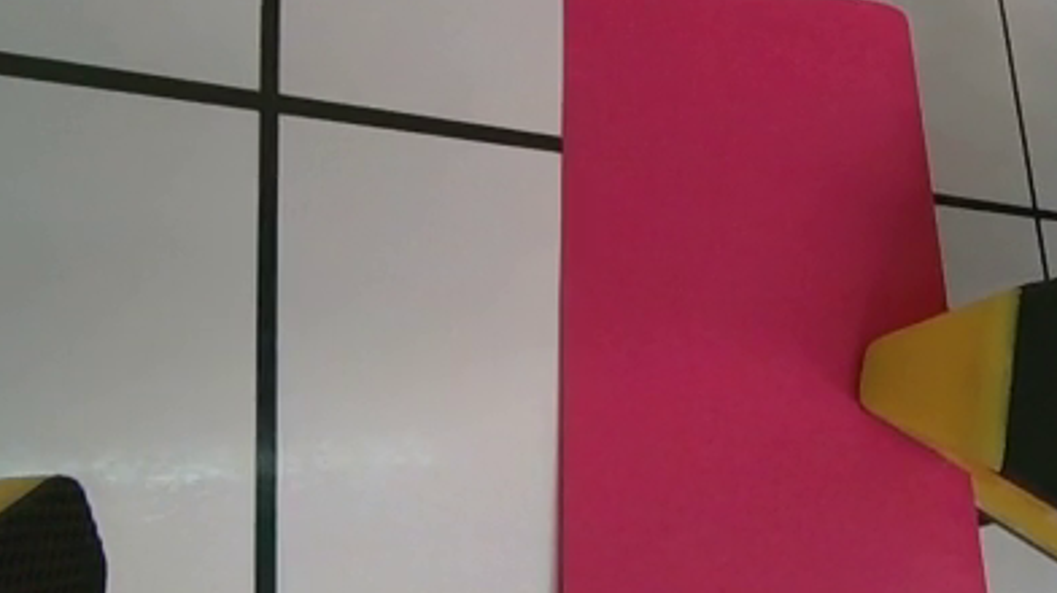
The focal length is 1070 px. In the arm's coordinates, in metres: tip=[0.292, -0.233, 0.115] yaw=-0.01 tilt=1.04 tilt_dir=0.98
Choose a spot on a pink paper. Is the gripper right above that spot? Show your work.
Pink paper: pixel (772, 572)
Going straight down, the gripper lands at: (148, 520)
Gap right in the image ≈ 0.136 m
Gap up in the image ≈ -0.011 m
Image right, in the arm's axes = (cos(yaw), sin(yaw)) = (cos(-0.01), sin(-0.01)) = (1.000, -0.010)
Image up, in the arm's axes = (-sin(yaw), cos(yaw)) = (0.010, 1.000)
Move = gap right × image right + gap up × image up = 0.136 × (1.000, -0.010) + (-0.011) × (0.010, 1.000) = (0.136, -0.012) m
New position = tip + move = (0.292, -0.233) + (0.136, -0.012) = (0.428, -0.245) m
Distance to move = √(0.136² + (-0.012)²) = 0.137 m
Lined up (within 0.02 m)? 0.137 ≥ 0.02, so no
